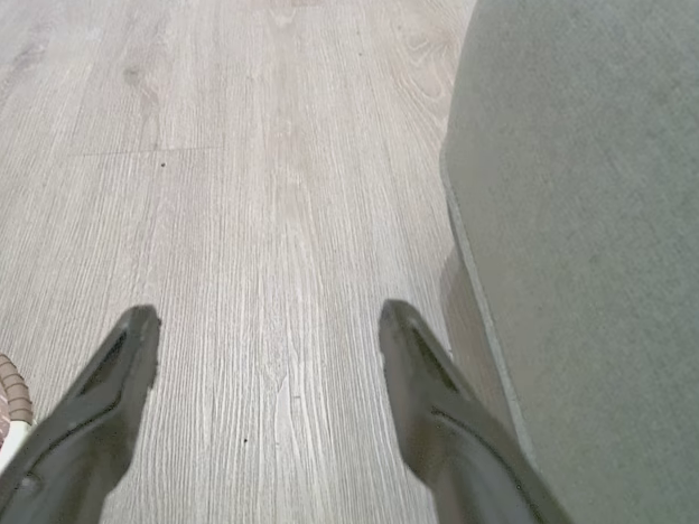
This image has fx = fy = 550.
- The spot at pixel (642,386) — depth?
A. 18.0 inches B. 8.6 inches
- B
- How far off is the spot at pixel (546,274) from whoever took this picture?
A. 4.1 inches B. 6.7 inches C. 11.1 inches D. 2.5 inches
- C
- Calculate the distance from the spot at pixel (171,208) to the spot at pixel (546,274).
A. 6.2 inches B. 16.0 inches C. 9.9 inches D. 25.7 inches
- B
